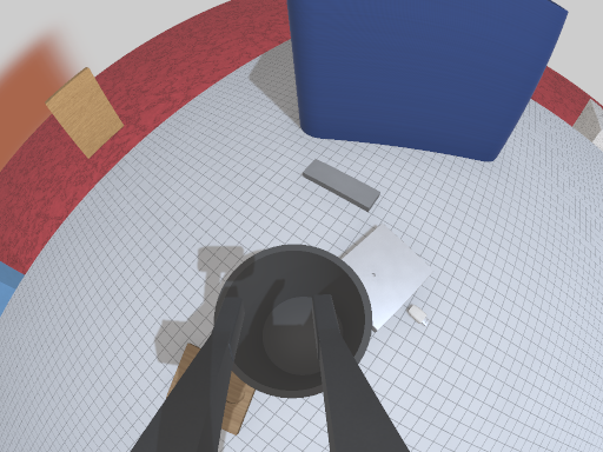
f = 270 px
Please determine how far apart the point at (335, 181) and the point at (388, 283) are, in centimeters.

14.4

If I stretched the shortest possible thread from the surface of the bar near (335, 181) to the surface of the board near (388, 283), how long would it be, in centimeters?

2.7

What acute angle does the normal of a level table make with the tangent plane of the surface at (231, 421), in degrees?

90

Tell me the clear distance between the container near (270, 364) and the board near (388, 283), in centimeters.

0.8

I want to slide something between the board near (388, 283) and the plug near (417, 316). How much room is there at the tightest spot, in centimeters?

0.8

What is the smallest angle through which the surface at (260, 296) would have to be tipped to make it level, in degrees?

87

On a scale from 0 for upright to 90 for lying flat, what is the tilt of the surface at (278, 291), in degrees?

5

